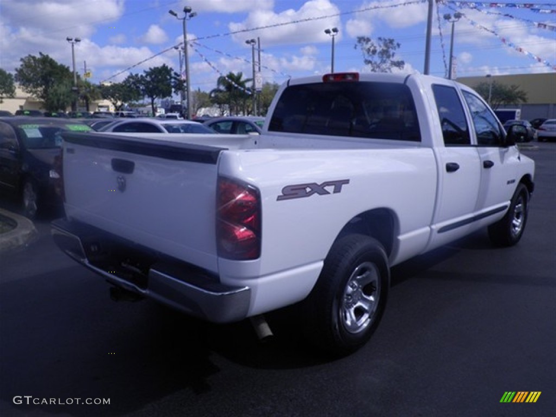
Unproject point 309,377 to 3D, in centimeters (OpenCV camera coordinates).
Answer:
(21, 114, 344)

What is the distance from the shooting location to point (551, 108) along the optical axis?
5969cm

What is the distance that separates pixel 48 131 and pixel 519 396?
789 centimetres

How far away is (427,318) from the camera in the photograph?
4.41 metres

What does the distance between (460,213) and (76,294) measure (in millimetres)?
3753

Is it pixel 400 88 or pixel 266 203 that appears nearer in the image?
pixel 266 203

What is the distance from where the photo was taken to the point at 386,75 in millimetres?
4676

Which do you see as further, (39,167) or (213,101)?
(213,101)

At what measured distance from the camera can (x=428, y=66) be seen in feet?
55.4

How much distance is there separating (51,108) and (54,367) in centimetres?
5473

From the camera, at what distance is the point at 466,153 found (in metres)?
4.79

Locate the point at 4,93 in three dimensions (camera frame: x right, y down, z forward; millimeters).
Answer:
(-31657, -13334, 58812)

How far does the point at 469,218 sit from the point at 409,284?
907 mm

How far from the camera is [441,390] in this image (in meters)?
3.28

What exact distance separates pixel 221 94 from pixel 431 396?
52.3 meters

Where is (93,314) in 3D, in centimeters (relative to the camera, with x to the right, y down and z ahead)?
(-160, 92, 441)

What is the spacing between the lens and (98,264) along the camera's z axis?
364cm

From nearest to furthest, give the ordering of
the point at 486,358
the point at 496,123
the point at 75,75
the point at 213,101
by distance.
the point at 486,358
the point at 496,123
the point at 75,75
the point at 213,101

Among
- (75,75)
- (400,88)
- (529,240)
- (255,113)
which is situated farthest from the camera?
(75,75)

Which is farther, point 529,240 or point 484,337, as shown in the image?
point 529,240

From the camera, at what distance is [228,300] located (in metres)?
2.76

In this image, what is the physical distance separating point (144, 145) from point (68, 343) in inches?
68.7

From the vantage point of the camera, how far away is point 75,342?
3.89m
